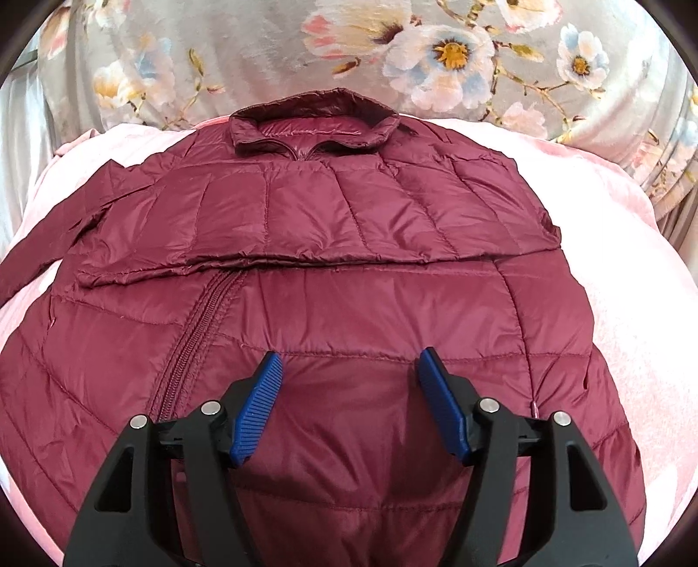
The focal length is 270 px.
<question>distance from the spot at pixel (453,72) to the maroon puffer jacket at (332,271)?</question>
<answer>47.1 cm</answer>
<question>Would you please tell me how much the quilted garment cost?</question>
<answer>I'm sorry, but I can't tell the garment's price from this photo.</answer>
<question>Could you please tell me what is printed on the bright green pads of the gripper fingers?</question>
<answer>The pads on the gripper fingers are actually blue, not green, and they show ridges rather than any print.</answer>
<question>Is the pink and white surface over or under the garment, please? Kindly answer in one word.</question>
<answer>Under</answer>
<question>From where this photo was taken, how far away is the maroon puffer jacket at (332,271)?</question>
<answer>15.3 cm</answer>
